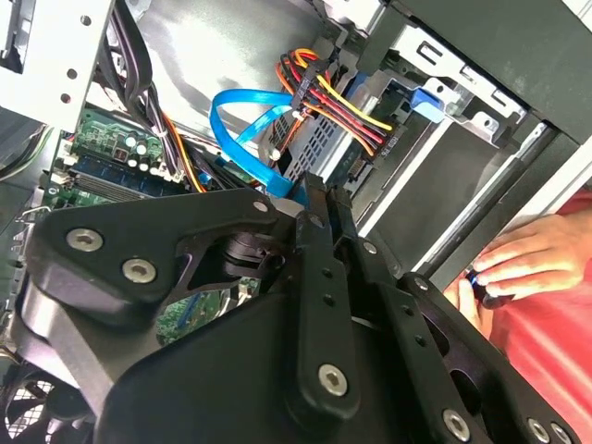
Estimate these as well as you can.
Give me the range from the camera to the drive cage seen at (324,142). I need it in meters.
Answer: Approximately 0.216 m.
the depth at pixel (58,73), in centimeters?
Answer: Depth: 13.5 cm.
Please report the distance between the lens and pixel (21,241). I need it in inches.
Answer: 12.2 in from the camera.
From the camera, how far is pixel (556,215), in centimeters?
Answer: I'd say 46.8 cm.
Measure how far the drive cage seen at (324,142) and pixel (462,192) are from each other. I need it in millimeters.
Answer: I get 88 mm.
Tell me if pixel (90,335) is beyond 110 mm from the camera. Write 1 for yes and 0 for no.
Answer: 0
